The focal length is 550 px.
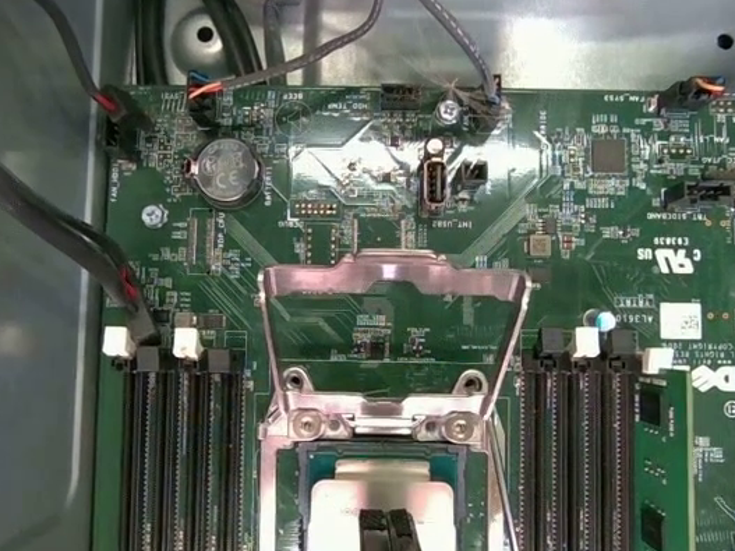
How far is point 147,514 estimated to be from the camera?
166mm

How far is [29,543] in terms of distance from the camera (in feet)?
0.461

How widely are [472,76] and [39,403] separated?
0.564 ft

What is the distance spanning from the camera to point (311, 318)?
17.4 centimetres

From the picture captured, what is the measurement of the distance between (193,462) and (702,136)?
193 millimetres

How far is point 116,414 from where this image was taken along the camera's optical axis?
0.553 feet

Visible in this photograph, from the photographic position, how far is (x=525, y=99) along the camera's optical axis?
0.599ft

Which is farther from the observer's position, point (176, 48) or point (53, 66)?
point (176, 48)

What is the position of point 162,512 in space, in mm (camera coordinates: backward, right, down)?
(-166, -64, 74)

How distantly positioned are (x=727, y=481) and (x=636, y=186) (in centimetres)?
9.7

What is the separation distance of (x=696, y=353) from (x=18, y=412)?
0.197 m

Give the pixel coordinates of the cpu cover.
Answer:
(393, 279)

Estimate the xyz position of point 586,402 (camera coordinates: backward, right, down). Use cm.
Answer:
(-16.8, 6.7, 3.9)

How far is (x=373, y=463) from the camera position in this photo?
0.540 ft

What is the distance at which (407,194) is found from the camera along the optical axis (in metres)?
0.179

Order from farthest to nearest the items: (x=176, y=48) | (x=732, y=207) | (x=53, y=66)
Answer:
(x=176, y=48) > (x=732, y=207) > (x=53, y=66)

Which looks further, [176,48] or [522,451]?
[176,48]

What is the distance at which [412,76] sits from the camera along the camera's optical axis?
0.196 m
